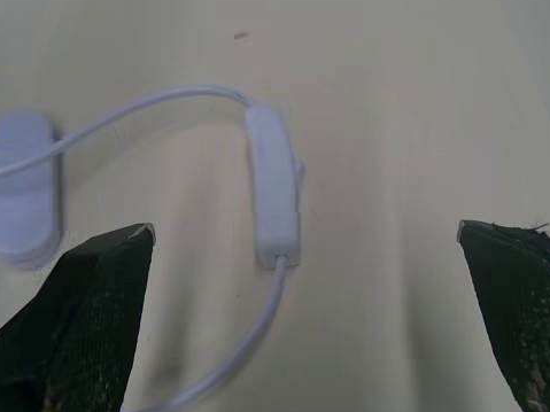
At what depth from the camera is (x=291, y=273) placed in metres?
0.168

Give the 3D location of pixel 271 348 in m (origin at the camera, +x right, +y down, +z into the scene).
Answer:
(-0.001, 0.049, 0.157)

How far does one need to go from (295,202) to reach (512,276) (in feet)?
0.257

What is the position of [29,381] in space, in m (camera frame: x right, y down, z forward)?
(-0.031, 0.022, 0.056)

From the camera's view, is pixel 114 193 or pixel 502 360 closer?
pixel 502 360

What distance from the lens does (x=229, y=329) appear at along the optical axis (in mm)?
161

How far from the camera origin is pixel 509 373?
8.4 cm

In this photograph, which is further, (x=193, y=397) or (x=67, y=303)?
(x=193, y=397)

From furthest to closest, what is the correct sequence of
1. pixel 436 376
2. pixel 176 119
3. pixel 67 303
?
pixel 176 119 > pixel 436 376 > pixel 67 303

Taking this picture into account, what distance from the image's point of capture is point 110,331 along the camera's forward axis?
0.076 metres

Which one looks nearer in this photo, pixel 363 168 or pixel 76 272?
pixel 76 272

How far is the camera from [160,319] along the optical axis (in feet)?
0.549

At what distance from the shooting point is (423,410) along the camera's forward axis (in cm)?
14.2

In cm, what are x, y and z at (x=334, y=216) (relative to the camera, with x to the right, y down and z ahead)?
(2.3, 0.4, 17.6)

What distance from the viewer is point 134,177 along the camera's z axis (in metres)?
0.197

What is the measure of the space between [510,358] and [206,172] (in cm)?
13.6

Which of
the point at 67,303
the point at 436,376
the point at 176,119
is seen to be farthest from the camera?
the point at 176,119

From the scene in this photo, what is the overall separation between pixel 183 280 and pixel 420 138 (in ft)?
0.361

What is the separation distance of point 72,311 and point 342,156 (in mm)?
138

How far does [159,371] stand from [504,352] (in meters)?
0.115

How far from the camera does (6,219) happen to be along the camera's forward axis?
17.0 centimetres

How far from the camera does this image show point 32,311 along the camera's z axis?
0.065m

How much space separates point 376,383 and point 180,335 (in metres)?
0.069
